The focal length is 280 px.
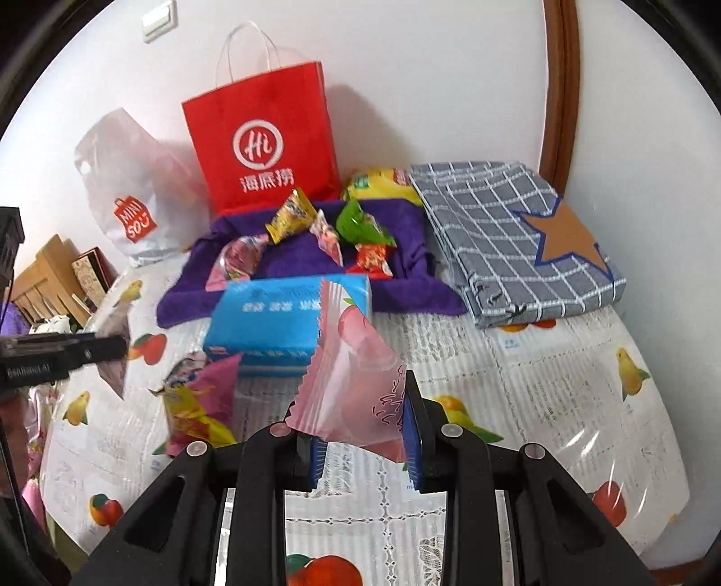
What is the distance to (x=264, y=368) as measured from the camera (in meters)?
0.24

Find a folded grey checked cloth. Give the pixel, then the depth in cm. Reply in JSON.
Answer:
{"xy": [517, 238], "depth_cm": 35.1}

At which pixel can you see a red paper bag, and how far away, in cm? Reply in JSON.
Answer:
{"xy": [264, 139], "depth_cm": 35.1}

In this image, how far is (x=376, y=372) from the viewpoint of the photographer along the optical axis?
0.09 metres

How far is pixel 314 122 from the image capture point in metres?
0.34

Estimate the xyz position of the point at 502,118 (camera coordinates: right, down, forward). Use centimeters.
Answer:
(28.3, -39.0, 42.5)

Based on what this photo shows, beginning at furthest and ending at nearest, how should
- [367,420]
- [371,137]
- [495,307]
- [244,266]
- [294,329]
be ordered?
1. [371,137]
2. [244,266]
3. [495,307]
4. [294,329]
5. [367,420]

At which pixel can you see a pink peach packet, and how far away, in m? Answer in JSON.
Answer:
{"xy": [355, 374], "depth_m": 0.086}

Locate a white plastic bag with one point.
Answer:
(126, 189)

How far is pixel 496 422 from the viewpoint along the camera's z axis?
0.21 meters

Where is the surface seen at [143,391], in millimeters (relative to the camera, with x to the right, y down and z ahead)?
(-271, 103, 246)

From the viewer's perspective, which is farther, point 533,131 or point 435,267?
point 533,131

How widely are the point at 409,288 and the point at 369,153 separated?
13.86 inches

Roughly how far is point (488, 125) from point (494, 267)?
37.5 cm

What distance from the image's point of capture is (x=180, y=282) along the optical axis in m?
0.32

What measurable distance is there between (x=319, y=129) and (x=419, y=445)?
41.5 cm

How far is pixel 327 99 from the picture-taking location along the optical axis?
1.331 feet

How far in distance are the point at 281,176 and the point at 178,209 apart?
20.4 cm

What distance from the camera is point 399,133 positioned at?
1.514 ft

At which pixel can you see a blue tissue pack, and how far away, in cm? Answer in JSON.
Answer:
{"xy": [280, 315], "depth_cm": 23.4}

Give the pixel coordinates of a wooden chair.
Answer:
(40,283)

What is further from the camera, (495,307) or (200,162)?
(200,162)

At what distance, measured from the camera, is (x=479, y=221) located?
1.225ft
